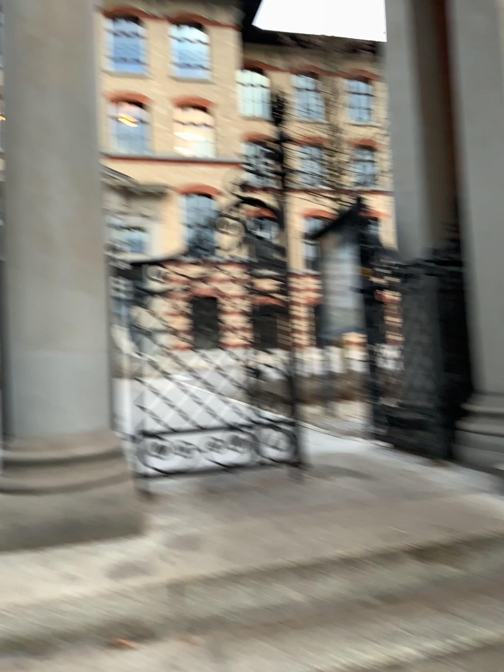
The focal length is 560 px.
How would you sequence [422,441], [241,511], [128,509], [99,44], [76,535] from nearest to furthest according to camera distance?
[76,535]
[128,509]
[241,511]
[99,44]
[422,441]

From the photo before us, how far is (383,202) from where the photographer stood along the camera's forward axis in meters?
3.61

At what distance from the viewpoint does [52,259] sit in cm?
203

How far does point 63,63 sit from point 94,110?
195 mm

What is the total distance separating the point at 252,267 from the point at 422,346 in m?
1.22

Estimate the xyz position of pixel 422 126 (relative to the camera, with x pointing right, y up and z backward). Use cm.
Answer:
(104, 123, -340)

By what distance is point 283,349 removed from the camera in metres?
2.83

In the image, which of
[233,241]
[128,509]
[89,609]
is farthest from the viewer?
[233,241]

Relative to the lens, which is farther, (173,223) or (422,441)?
(422,441)

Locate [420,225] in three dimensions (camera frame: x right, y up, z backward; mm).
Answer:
(1013, 616, -3352)

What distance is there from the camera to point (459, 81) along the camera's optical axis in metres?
2.86

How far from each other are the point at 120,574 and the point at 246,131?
2123mm

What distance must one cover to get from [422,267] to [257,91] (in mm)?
1295

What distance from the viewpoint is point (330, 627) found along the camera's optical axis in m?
1.50

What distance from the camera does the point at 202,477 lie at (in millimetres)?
2635

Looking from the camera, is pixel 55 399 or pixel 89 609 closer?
pixel 89 609

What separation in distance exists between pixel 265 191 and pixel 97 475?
1.61 m

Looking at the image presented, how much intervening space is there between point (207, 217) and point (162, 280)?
0.39 meters

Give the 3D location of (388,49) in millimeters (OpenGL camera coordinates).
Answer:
(855, 1733, -3480)

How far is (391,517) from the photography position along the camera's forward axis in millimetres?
1983

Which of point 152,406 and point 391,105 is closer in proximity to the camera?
point 152,406

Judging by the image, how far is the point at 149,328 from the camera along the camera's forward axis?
268 centimetres

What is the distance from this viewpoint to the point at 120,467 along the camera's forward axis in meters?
2.07
